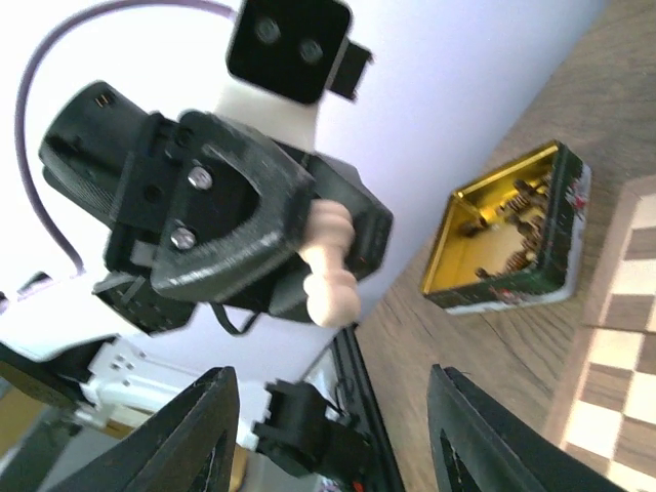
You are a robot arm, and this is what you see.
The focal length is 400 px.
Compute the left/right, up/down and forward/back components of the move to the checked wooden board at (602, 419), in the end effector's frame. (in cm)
18.3 right, then 14.8 down, then 12.3 forward
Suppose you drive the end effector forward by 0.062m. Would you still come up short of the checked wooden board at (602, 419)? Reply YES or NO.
YES
